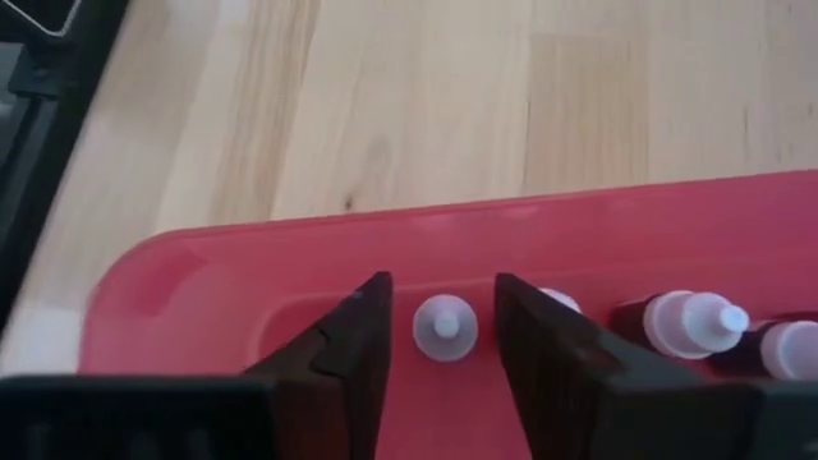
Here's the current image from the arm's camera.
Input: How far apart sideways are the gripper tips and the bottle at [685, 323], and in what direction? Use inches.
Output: right by 2.3 inches
